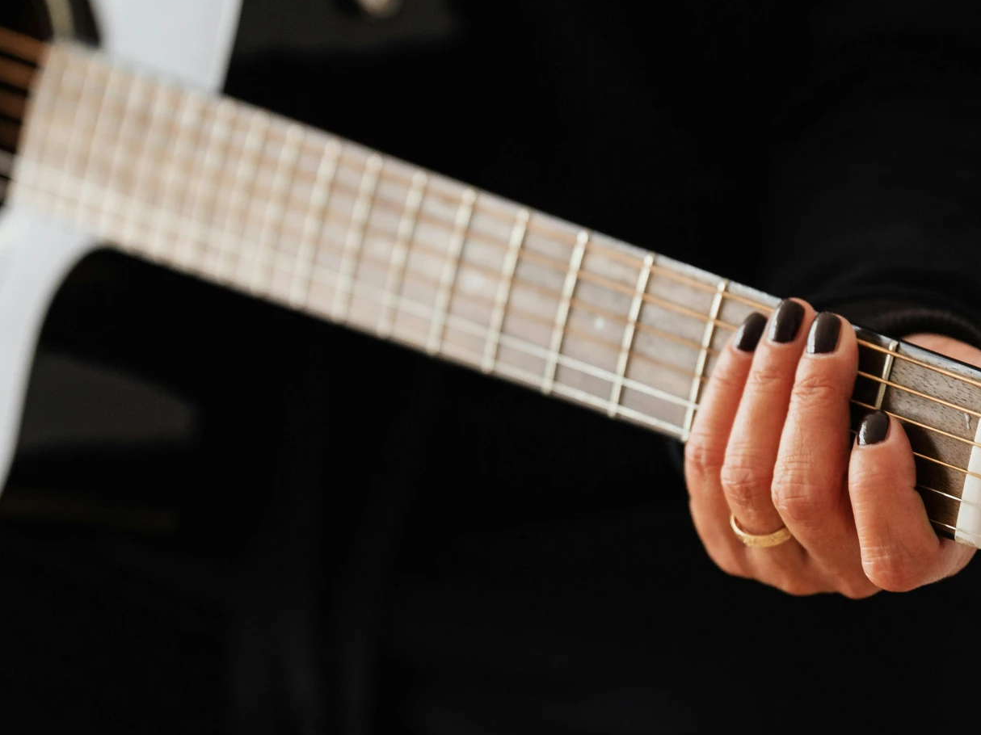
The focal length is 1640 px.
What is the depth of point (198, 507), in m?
0.554
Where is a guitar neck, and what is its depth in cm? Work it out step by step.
Location: (414, 250)
Edges: (27, 129), (969, 433)
Apparent span = √((969 - 27)² + (433 - 129)²) = 990 px
Real span ≈ 27.3 cm
Depth = focal length · real span / apparent span = 1640 · 27.3 / 990 = 45.2 cm
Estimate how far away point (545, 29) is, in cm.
54.4
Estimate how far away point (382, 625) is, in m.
0.538
